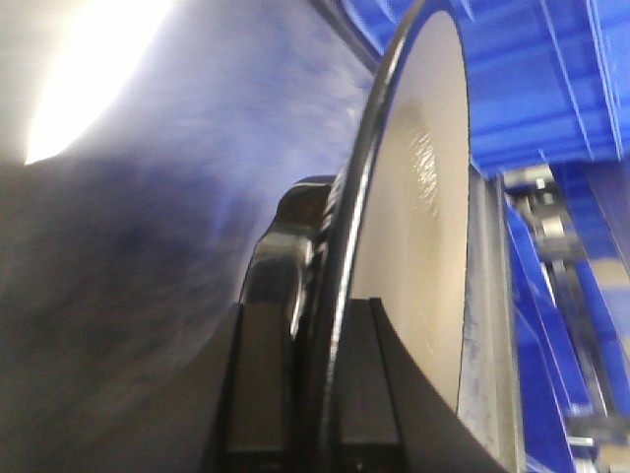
Looking at pixel <93, 161> and pixel <391, 131>, the camera sits closer to pixel <391, 131>.
From the viewpoint of this photo, pixel <283, 67> is 350 mm away.
As the crow flies, pixel <618, 121> to pixel <391, 131> is 487 mm.
Between pixel <261, 422> and pixel <31, 27>, the one closer to the camera is pixel <261, 422>.
The depth of pixel <401, 446> is 68 mm.
Pixel <618, 121> has a depth from the camera of 524 mm.
